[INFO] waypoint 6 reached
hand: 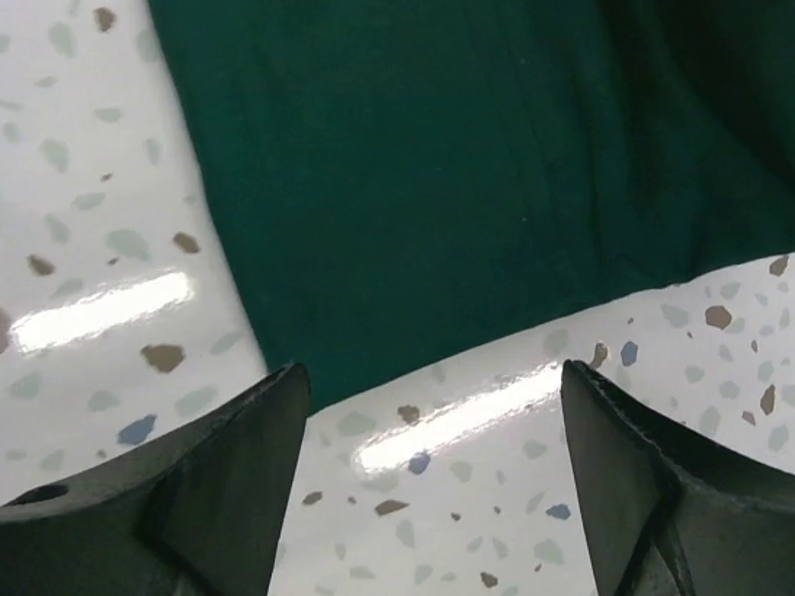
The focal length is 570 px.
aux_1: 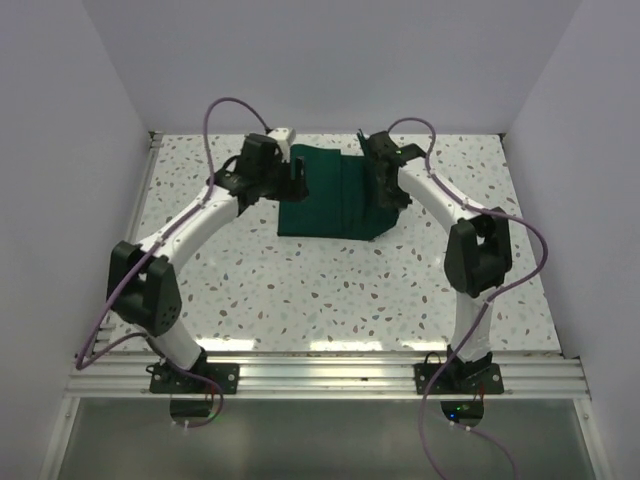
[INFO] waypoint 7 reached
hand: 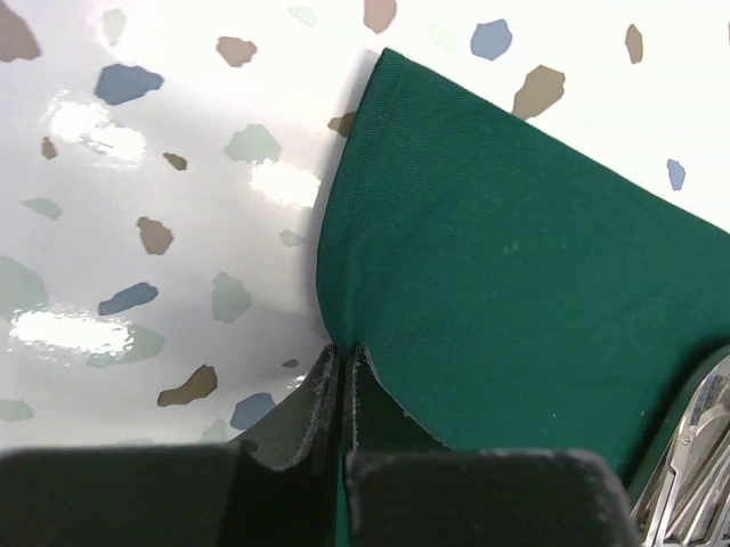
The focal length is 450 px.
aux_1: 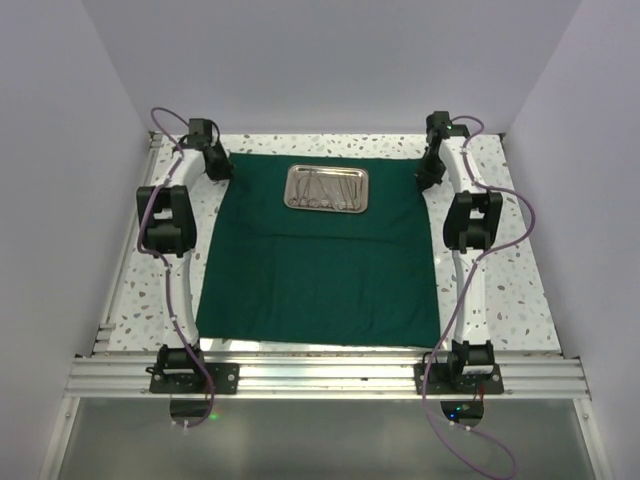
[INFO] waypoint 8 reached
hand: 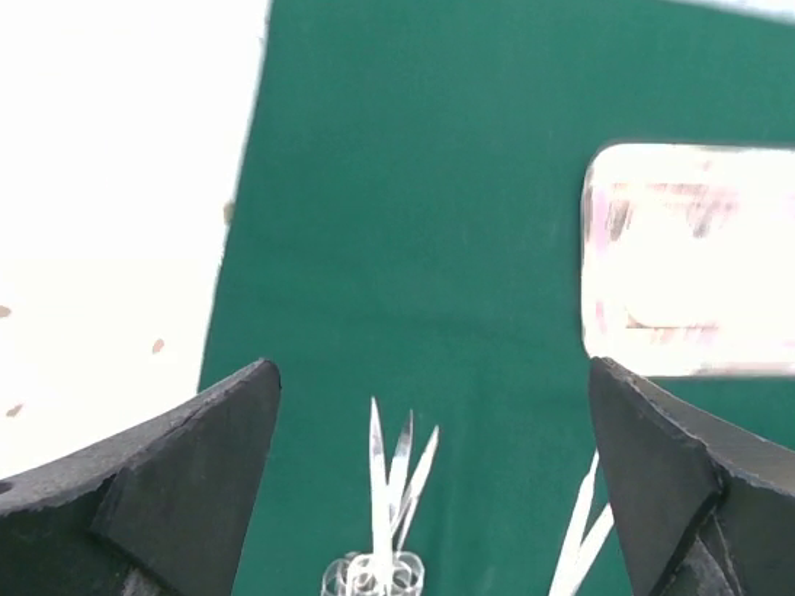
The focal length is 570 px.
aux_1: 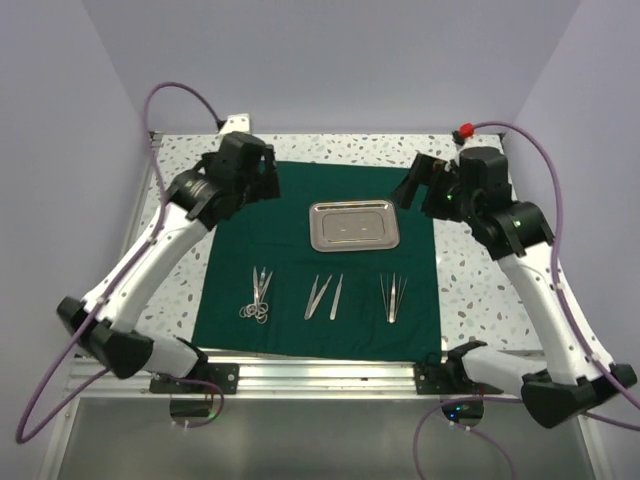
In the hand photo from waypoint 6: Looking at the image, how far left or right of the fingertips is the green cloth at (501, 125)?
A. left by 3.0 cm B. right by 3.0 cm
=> B. right by 3.0 cm
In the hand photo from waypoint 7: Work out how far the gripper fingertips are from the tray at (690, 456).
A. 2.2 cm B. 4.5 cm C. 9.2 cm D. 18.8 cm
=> D. 18.8 cm
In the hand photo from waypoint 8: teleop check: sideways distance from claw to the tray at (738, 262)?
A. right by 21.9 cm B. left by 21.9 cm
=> A. right by 21.9 cm
